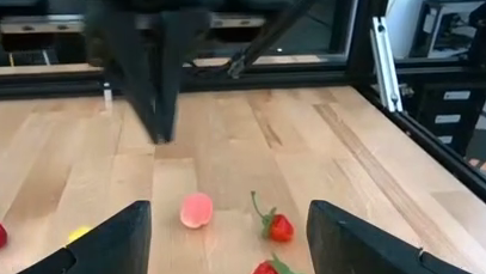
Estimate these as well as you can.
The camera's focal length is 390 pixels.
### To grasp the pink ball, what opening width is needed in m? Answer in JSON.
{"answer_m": 0.029}

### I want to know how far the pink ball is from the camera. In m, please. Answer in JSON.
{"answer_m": 0.346}

